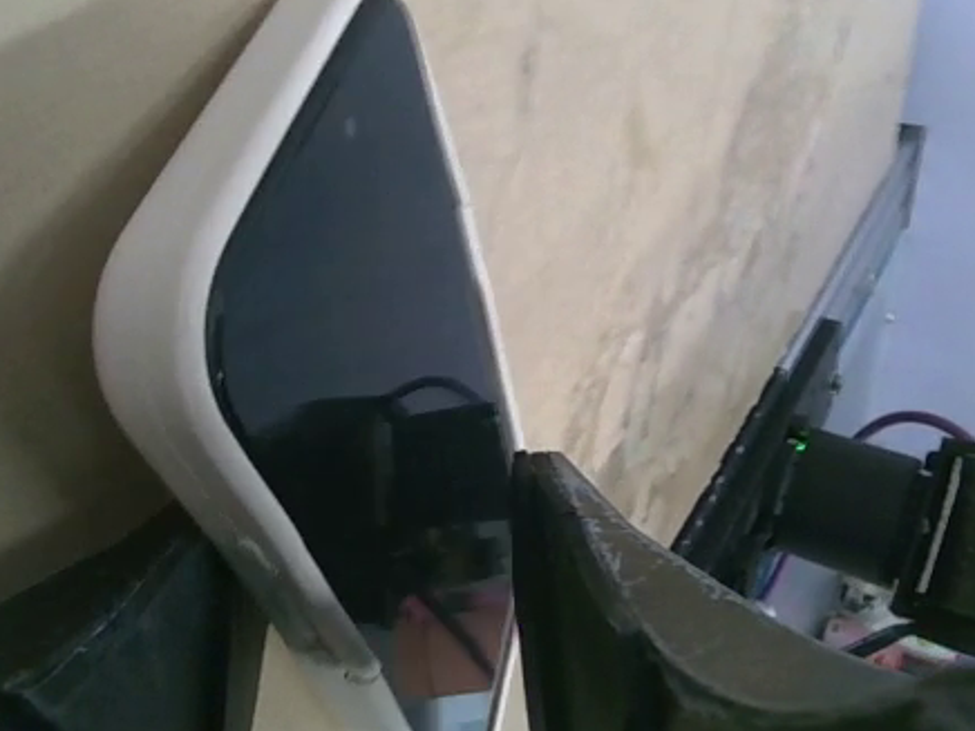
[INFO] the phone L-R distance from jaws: left 1cm
